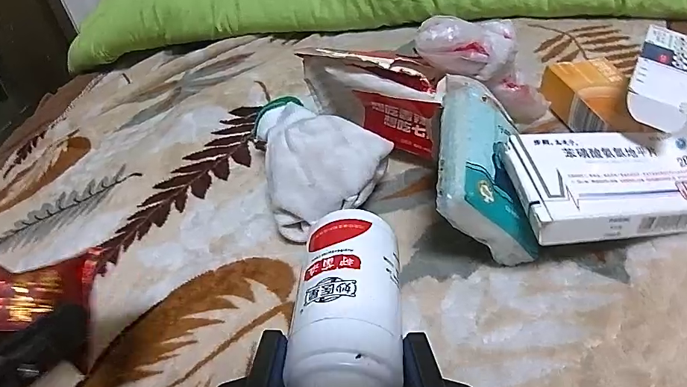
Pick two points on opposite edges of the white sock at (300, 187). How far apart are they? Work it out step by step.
Actual span ≈ 7.0 cm
Edges: (280, 235), (333, 115)
Span in the image = √((333 - 280)² + (235 - 115)²) = 131 px
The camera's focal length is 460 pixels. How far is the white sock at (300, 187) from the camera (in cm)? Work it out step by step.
Distance = focal length · actual span / span in the image = 460 · 7.0 / 131 = 24.6 cm
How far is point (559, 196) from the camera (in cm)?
16.5
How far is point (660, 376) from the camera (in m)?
0.13
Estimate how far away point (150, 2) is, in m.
0.55
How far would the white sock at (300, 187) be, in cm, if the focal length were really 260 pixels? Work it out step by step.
Distance = focal length · actual span / span in the image = 260 · 7.0 / 131 = 13.9 cm
